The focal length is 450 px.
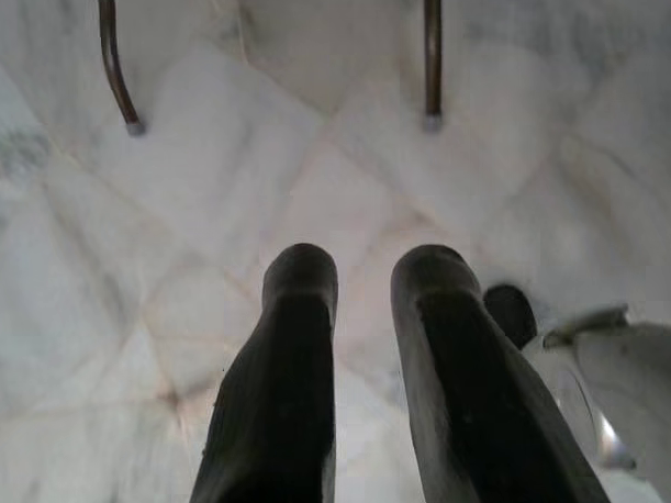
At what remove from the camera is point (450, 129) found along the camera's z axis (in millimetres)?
568

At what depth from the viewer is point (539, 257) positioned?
55.8 cm

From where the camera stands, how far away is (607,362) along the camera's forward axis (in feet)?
0.846

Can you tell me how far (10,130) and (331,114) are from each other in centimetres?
50.6

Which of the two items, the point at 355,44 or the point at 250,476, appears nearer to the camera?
the point at 250,476

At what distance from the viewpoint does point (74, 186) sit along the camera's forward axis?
0.666m

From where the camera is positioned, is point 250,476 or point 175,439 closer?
point 250,476

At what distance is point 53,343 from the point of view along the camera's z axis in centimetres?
67.7

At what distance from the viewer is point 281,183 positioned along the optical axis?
60.4 centimetres

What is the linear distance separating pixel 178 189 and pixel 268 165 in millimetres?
137

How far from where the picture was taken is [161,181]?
63.6 centimetres

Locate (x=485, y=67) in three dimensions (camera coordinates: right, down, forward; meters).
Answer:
(0.188, -0.231, 0.559)

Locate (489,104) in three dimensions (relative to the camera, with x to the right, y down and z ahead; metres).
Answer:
(0.193, -0.184, 0.560)

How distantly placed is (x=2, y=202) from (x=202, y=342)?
0.394 metres

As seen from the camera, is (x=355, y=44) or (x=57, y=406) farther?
(x=57, y=406)

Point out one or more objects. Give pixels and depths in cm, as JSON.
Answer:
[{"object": "pale marble floor", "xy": [309, 161], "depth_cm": 59.7}]

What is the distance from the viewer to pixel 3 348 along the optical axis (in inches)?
27.32

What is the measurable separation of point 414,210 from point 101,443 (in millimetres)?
569
